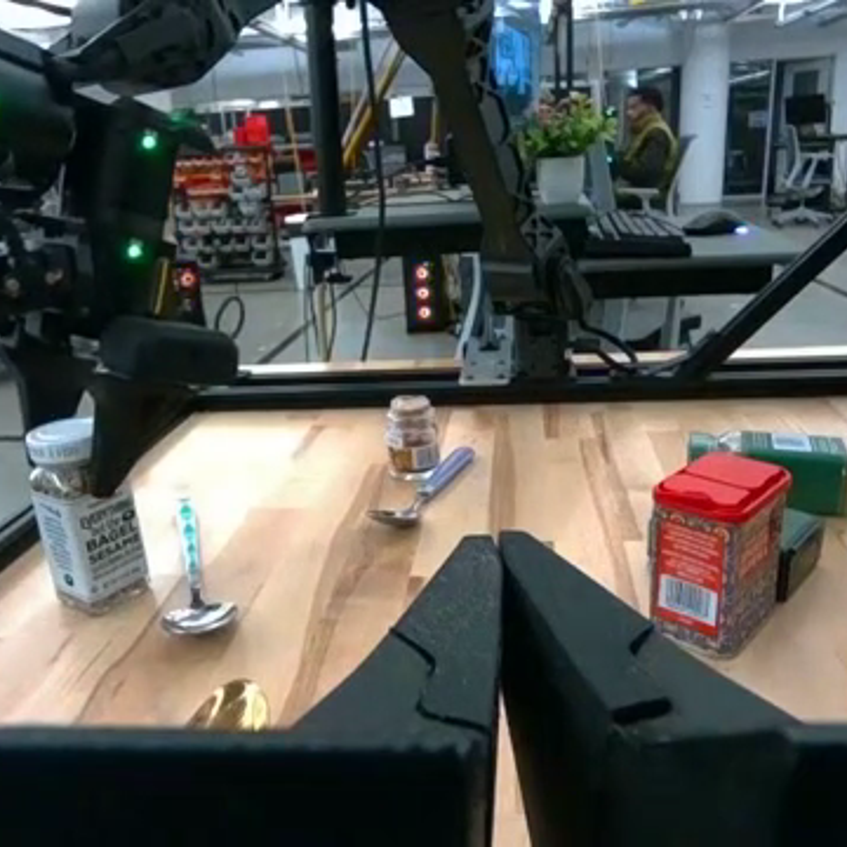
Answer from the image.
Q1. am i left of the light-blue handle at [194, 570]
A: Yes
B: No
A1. B

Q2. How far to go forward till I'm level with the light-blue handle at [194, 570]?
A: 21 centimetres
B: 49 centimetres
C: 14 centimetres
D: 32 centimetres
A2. D

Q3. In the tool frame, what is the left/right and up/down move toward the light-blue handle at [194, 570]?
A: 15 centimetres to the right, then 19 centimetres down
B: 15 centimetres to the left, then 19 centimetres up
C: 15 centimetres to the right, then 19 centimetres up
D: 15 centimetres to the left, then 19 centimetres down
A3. D

